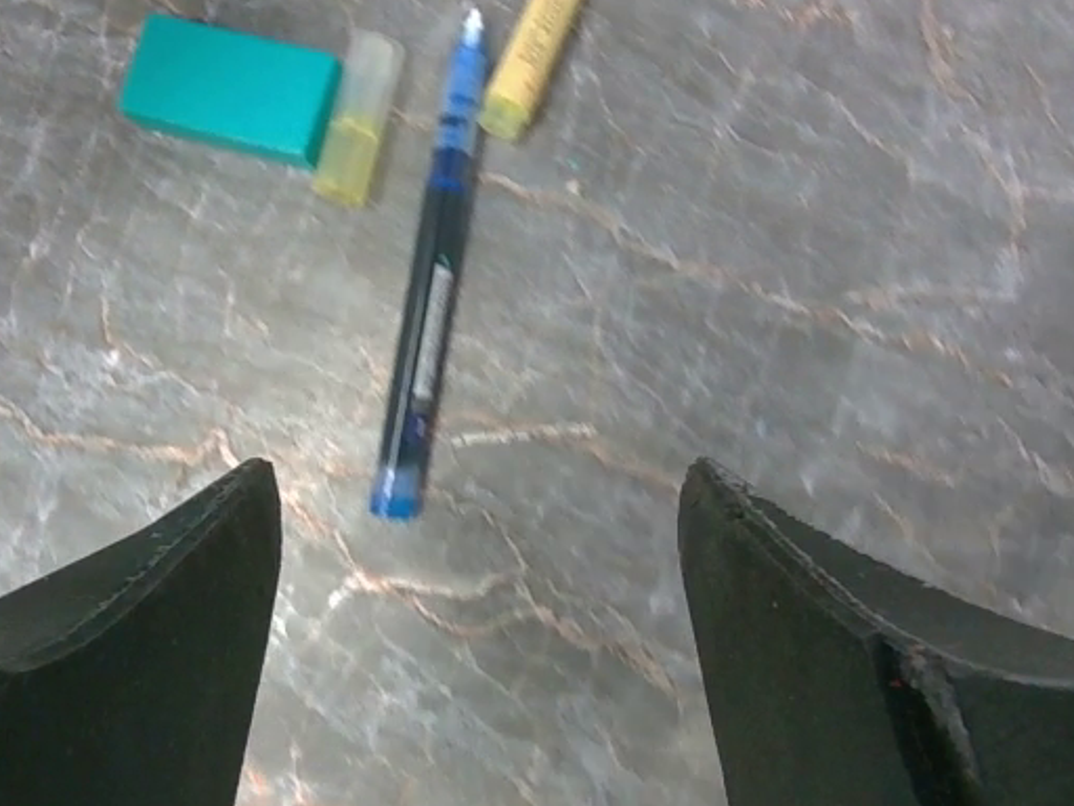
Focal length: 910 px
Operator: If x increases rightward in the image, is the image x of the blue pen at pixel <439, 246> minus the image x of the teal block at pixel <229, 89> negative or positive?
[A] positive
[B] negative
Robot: [A]
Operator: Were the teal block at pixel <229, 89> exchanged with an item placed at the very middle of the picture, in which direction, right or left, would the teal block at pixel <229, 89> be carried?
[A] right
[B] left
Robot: [A]
